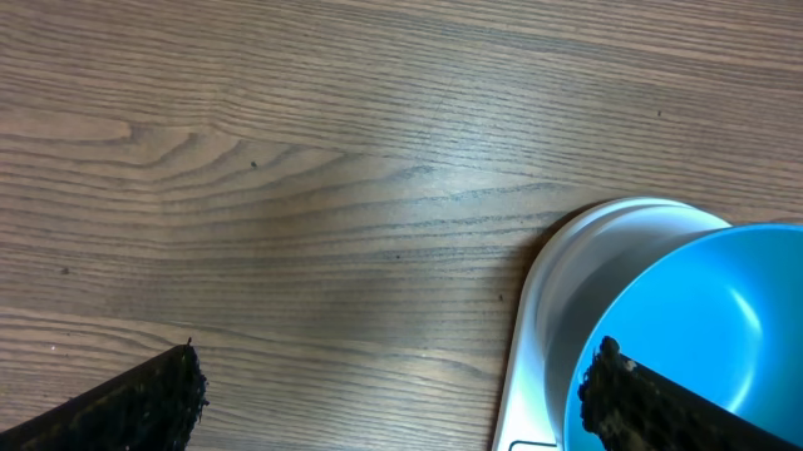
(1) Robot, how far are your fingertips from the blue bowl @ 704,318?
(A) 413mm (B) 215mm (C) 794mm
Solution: B
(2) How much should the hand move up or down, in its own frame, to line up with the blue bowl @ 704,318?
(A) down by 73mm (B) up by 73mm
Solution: A
